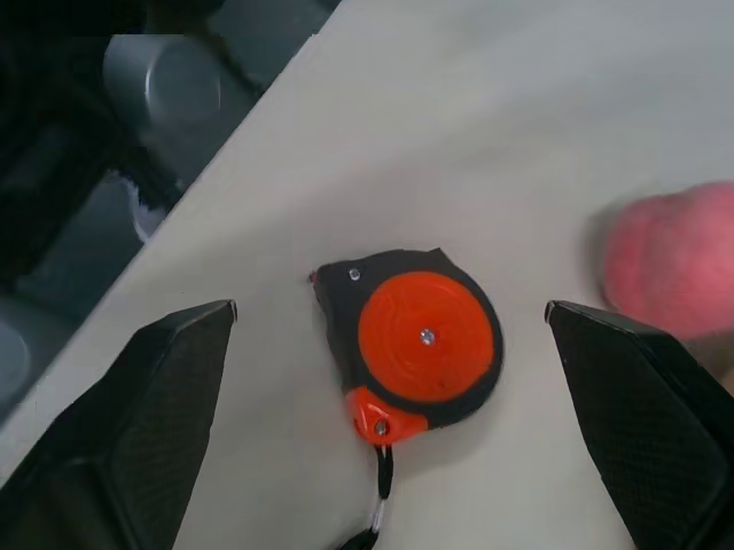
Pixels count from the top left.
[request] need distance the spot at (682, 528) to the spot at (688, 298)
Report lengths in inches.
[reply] 5.3 in
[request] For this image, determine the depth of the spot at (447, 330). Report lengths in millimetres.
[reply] 156 mm
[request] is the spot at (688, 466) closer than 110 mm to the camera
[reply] yes
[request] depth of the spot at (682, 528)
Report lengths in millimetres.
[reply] 61 mm
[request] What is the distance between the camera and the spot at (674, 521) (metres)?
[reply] 0.062 m
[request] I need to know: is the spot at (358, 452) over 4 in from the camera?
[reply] yes
